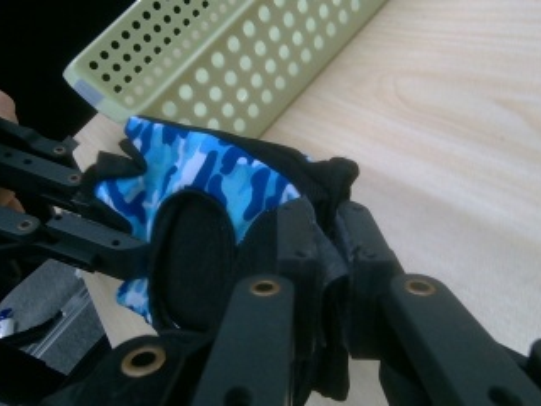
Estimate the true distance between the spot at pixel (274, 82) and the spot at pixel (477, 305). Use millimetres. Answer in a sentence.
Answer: Measured point to point, the spot at pixel (274, 82) and the spot at pixel (477, 305) are 198 mm apart.
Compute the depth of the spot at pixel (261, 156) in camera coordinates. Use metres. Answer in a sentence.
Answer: From the viewpoint of this photo, the spot at pixel (261, 156) is 0.108 m away.
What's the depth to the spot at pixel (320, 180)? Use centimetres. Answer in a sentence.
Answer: The estimated depth of the spot at pixel (320, 180) from the camera is 10.2 cm.
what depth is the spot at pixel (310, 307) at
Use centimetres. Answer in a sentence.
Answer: The spot at pixel (310, 307) appears at a camera distance of 7.2 cm.
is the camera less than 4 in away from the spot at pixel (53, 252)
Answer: no
